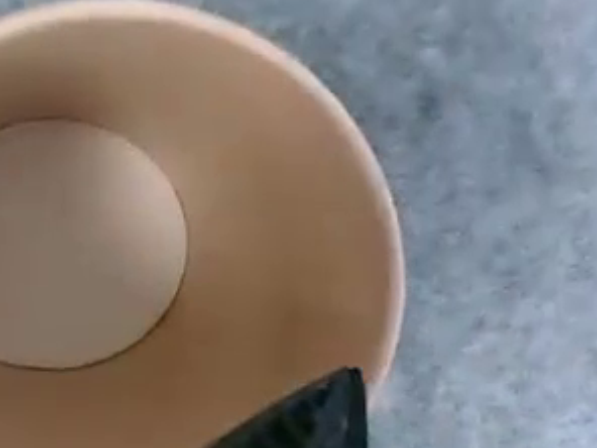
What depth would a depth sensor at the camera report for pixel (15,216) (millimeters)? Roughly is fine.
Estimated at 195 mm.

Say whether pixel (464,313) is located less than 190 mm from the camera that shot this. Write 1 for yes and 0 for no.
0

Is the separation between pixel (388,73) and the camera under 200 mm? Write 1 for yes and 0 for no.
0

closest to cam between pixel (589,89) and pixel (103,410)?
Pixel (103,410) is closer to the camera.

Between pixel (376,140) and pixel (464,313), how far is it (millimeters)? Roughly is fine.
My estimate is 55 mm.

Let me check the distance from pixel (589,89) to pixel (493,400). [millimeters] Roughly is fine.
Roughly 96 mm in a straight line.

